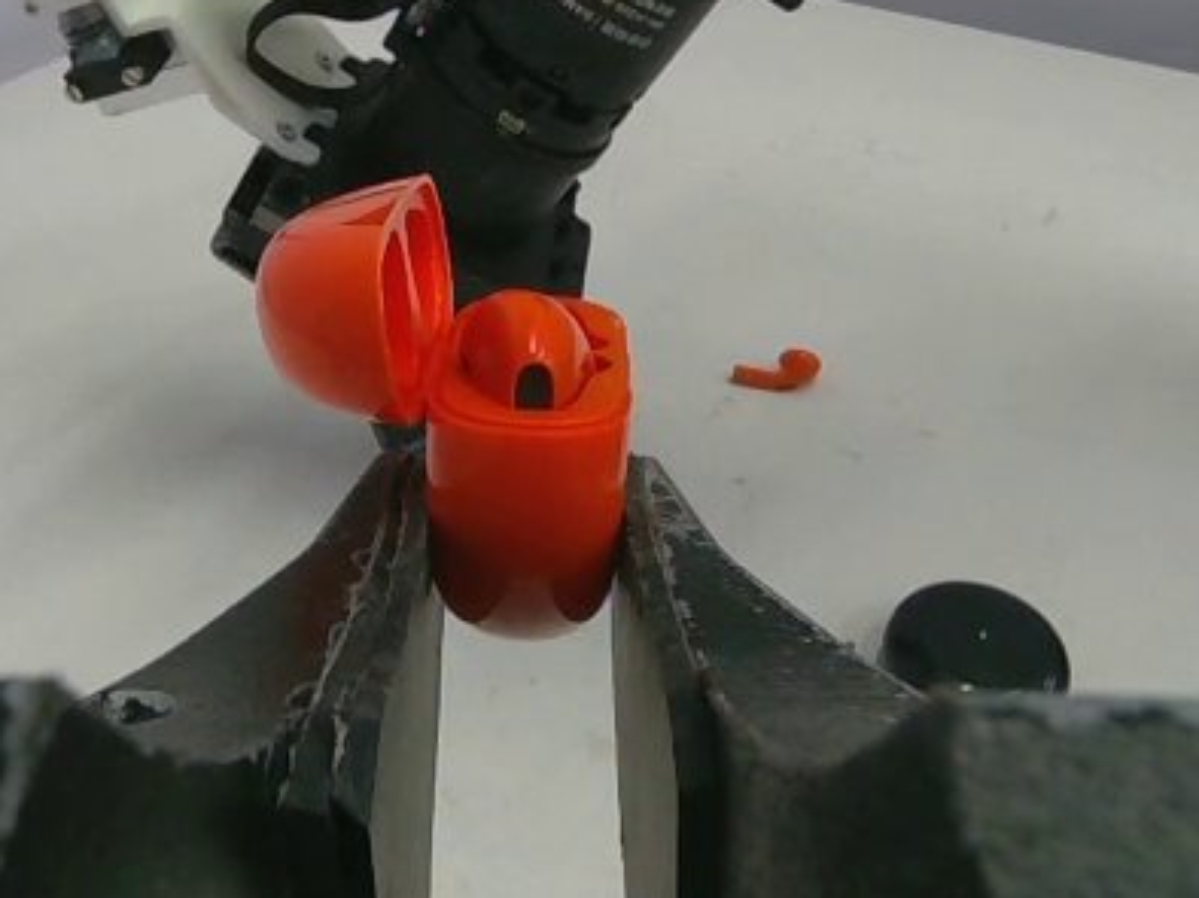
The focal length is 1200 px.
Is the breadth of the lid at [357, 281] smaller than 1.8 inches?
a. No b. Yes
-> b
